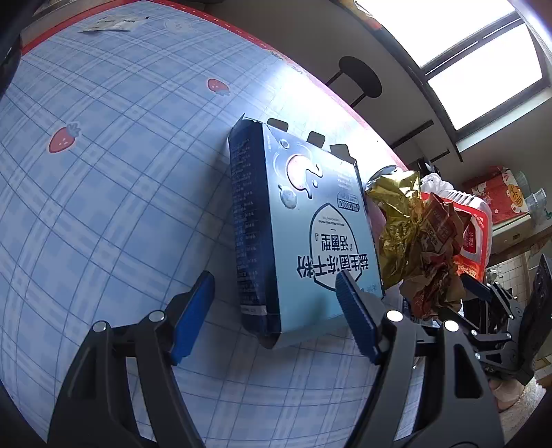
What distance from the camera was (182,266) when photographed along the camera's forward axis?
0.380 ft

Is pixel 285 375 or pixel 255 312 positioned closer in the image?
pixel 255 312

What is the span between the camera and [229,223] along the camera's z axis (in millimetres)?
143

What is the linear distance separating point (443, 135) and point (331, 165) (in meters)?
1.532

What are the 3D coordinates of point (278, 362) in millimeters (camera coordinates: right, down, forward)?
(2, 99, 125)

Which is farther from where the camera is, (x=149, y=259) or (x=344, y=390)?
(x=344, y=390)

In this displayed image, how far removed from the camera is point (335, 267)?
0.445ft

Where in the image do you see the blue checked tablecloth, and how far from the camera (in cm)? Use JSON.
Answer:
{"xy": [104, 179], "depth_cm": 10.1}

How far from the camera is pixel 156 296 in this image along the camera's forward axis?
0.101 meters

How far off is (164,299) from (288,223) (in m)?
0.084

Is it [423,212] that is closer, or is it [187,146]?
[187,146]

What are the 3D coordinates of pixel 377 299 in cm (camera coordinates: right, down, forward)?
(4.5, 3.5, 8.3)

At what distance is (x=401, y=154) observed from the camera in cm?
130.5

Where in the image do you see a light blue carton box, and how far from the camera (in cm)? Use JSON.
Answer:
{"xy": [304, 227], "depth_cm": 12.7}

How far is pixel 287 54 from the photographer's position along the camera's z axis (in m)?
0.830

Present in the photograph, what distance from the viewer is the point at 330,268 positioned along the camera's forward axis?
0.132m

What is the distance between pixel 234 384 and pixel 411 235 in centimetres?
21.1

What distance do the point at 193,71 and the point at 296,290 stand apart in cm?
23.0

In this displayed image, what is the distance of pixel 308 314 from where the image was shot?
109mm
